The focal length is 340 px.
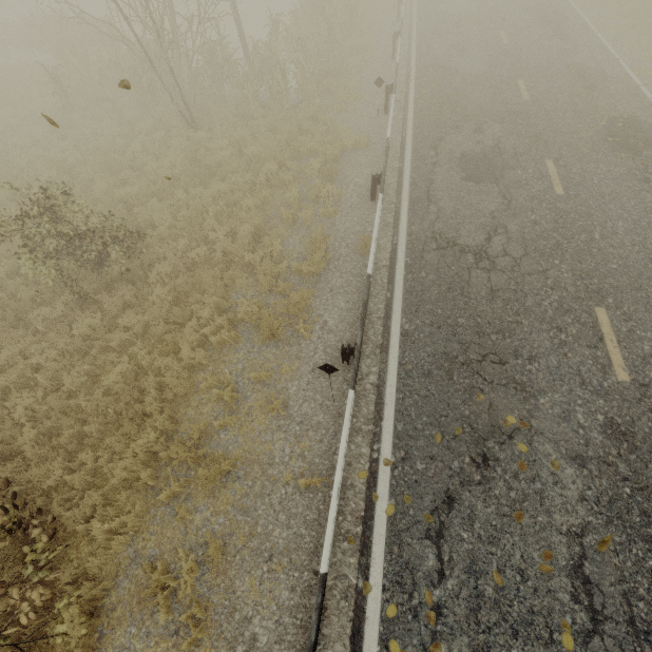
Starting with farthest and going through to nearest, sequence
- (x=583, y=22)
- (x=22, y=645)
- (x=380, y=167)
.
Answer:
1. (x=583, y=22)
2. (x=380, y=167)
3. (x=22, y=645)

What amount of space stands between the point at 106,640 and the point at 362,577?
3.49 meters

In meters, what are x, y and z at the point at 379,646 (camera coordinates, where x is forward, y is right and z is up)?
(3.98, 0.63, -3.82)

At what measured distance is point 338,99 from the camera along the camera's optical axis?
12349 millimetres

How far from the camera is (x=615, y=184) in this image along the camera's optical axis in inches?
326

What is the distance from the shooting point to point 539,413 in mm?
5297

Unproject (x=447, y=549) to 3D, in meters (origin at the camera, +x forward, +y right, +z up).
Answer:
(4.43, 1.61, -2.95)

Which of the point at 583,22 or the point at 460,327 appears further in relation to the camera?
the point at 583,22

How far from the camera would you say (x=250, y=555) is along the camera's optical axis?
4.76 metres

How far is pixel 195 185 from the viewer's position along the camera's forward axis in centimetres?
1045

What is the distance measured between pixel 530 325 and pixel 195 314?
672cm

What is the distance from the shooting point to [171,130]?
481 inches

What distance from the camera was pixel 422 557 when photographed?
4.42 metres

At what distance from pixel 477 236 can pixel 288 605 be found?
7670mm

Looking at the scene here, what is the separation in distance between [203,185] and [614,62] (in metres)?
15.1

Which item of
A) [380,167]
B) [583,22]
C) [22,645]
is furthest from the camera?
[583,22]

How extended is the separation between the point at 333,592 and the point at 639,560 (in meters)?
3.82

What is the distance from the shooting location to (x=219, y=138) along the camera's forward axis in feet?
39.1

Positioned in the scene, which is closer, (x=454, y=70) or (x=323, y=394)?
(x=323, y=394)

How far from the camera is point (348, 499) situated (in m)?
5.05

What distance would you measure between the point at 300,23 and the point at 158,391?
1838cm

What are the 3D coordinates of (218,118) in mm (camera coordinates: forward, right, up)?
(12681, -4009, 7738)

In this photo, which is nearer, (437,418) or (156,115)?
(437,418)
